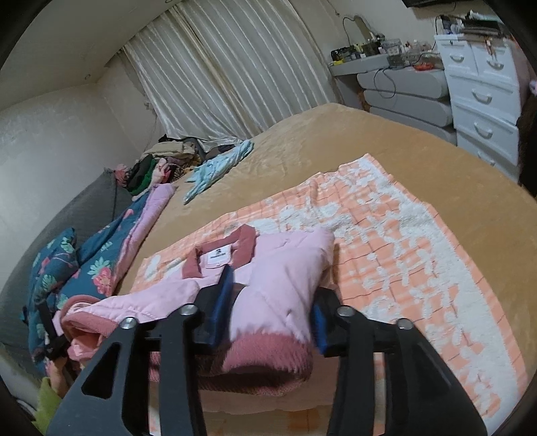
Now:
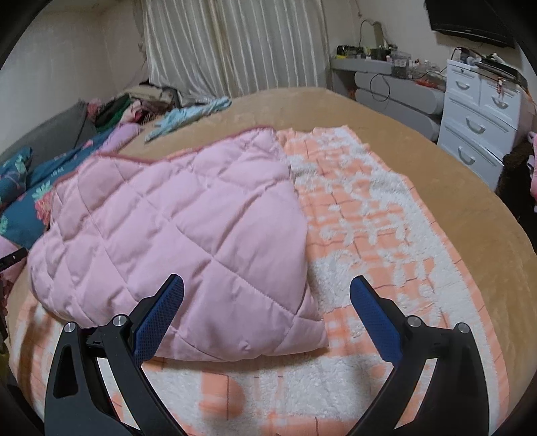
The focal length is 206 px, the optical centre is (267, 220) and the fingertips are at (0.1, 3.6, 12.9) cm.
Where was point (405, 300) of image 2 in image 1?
[432, 328]
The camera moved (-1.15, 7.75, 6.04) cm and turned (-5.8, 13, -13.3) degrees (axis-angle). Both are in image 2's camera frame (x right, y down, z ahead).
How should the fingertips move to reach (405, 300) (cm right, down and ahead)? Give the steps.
In image 1: (432, 328)
Lens distortion: too large to triangulate
Estimated depth ≈ 16.8 cm
Right of the camera ≈ 14.5 cm
Down from the camera ≈ 8.4 cm
Offset = (right, down, depth) − fingertips = (14.5, 8.4, 16.8) − (0.1, 3.6, 12.9) = (14.4, 4.8, 3.9) cm
Between the fingers? no
